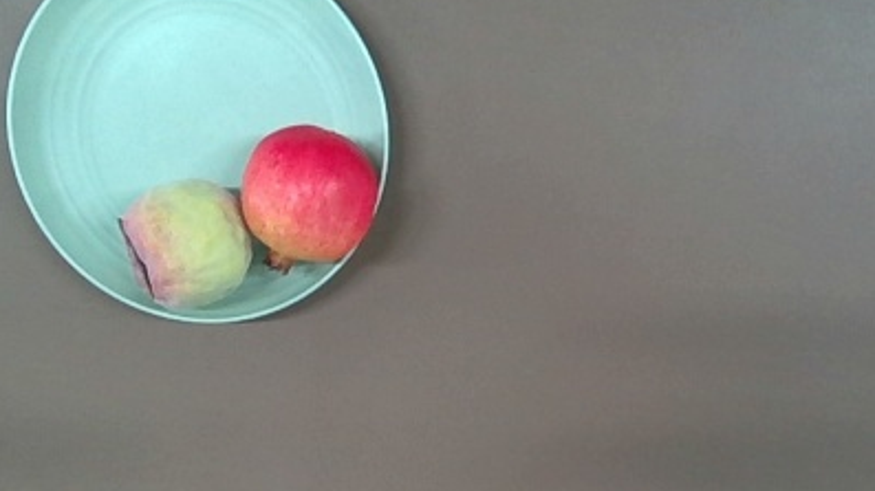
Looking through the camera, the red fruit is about 47.8 cm away.
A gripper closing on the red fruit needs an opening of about 7.8 cm.
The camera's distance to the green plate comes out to 51.2 cm.
